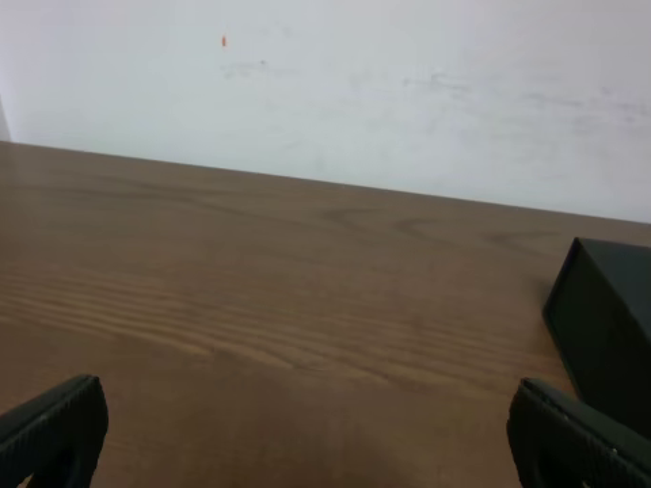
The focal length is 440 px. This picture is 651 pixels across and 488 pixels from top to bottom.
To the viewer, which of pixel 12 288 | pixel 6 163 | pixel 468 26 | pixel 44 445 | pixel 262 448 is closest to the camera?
pixel 44 445

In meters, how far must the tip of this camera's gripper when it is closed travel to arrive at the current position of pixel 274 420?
0.212

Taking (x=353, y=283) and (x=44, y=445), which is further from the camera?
(x=353, y=283)

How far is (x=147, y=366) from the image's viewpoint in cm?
31.4

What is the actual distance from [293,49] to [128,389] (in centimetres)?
44.2

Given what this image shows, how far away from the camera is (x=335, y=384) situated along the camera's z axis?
1.053 feet

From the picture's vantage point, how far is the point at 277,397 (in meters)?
0.304

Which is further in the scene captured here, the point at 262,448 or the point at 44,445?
the point at 262,448

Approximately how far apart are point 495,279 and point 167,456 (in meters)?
0.349

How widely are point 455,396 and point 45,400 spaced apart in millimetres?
299

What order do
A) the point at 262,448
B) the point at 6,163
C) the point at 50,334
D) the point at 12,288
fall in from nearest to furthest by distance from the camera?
the point at 262,448 < the point at 50,334 < the point at 12,288 < the point at 6,163

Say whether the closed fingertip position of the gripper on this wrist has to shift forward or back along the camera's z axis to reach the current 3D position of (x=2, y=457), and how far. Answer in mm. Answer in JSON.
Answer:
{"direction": "back", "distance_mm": 32}

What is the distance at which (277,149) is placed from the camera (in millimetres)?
621

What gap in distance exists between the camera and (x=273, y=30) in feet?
1.785

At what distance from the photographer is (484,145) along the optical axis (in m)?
0.593

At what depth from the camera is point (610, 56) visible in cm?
52.8

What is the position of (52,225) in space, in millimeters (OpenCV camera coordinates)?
(-298, -20, 462)

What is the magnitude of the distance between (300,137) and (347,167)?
0.078 m

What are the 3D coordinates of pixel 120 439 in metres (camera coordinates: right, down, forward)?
(-0.127, 0.121, 0.263)

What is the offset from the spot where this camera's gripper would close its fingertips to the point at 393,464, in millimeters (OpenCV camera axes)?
(47, 102, 177)

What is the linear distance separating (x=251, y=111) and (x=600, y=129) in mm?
450

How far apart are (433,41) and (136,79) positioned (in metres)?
0.392

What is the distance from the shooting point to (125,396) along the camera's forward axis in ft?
0.955

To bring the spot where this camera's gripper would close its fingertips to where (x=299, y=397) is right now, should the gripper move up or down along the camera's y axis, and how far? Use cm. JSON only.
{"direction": "down", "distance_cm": 7.4}

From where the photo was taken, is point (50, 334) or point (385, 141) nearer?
point (50, 334)

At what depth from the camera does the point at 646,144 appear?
57.5 cm

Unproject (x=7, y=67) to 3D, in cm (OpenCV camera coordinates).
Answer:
(-45.1, -25.1, 59.7)
